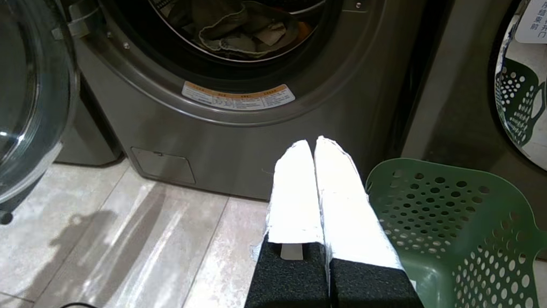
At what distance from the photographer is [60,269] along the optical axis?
2.849 ft

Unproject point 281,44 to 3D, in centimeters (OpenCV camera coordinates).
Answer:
(1.6, -25.5, 80.9)

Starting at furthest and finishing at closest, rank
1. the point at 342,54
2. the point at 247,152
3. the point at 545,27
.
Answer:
the point at 247,152 → the point at 342,54 → the point at 545,27

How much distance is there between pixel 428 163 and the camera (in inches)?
24.49

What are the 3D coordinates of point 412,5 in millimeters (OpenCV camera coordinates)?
(198, -212, 491)

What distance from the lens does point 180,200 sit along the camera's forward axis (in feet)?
3.251

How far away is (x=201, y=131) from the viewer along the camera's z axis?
0.791m

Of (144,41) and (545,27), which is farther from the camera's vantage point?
(144,41)

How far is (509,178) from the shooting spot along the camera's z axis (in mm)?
655

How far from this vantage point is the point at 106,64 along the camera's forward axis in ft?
2.333

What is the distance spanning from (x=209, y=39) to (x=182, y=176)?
381 mm

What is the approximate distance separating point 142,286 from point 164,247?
0.107m

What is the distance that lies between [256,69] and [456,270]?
0.630 meters

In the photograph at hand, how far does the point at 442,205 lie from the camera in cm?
69.2

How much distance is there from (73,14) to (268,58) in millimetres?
360

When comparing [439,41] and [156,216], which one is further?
[156,216]

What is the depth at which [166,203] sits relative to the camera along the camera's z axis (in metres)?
0.988
